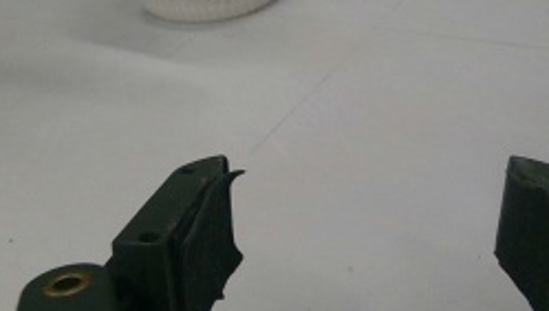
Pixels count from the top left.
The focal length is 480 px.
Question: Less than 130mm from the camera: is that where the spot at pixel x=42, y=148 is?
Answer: No.

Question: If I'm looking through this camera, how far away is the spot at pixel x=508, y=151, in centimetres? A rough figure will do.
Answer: Roughly 20cm.

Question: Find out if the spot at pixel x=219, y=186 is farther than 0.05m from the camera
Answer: Yes.

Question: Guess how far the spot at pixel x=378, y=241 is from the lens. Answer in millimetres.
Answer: Roughly 177mm.

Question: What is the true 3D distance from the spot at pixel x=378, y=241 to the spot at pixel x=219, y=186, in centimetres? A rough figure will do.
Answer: Roughly 10cm.

